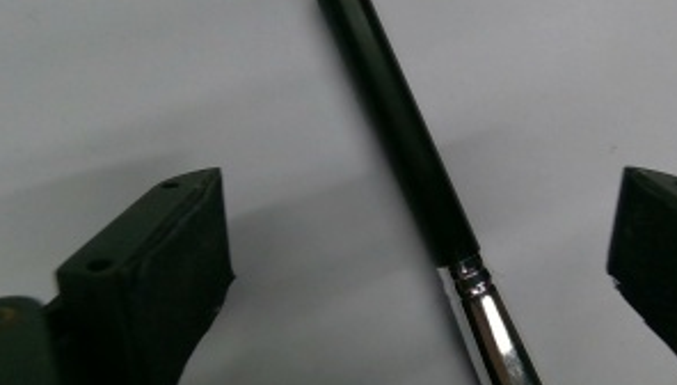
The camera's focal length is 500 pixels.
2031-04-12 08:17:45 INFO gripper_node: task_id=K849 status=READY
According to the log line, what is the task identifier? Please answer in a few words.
K849
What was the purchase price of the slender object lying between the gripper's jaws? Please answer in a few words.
The photo cannot tell.
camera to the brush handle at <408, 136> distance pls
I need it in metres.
Somewhere near 0.116 m.
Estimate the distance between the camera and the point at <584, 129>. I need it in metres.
Around 0.135 m.
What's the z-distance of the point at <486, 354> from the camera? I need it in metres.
Looks like 0.117 m.
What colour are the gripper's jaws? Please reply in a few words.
Black or very dark.
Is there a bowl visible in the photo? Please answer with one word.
No
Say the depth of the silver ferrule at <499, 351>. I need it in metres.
0.116 m.
